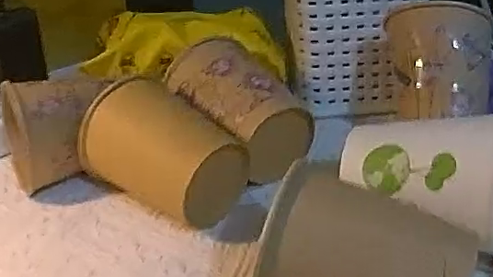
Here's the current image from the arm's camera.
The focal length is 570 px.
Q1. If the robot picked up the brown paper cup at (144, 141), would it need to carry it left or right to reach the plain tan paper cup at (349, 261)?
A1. Right.

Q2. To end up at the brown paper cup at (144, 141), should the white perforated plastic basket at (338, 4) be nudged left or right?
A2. Left.

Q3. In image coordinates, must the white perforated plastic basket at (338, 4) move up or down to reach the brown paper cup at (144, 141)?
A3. Down.

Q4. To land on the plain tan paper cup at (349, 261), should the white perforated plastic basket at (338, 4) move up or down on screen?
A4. Down.

